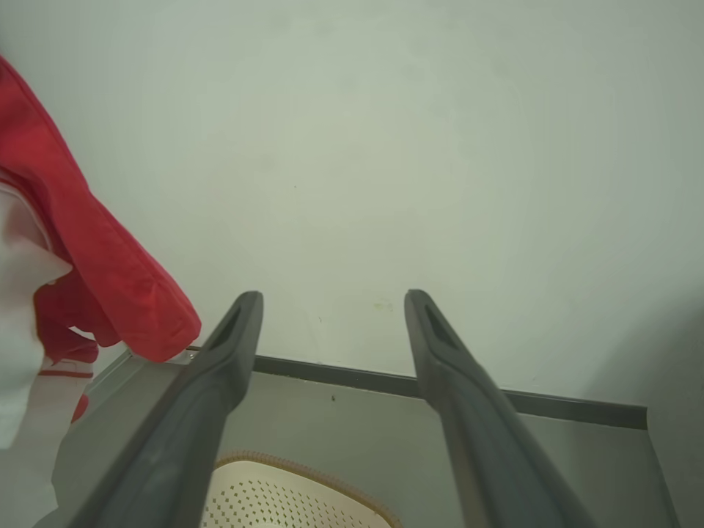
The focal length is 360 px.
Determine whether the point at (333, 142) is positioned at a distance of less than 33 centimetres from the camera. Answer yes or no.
No
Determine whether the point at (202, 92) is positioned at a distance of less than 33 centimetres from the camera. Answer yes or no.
No
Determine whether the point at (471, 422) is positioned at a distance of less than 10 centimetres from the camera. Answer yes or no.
Yes
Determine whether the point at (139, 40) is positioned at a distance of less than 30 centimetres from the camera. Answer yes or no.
No
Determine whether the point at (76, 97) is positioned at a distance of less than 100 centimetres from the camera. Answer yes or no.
Yes
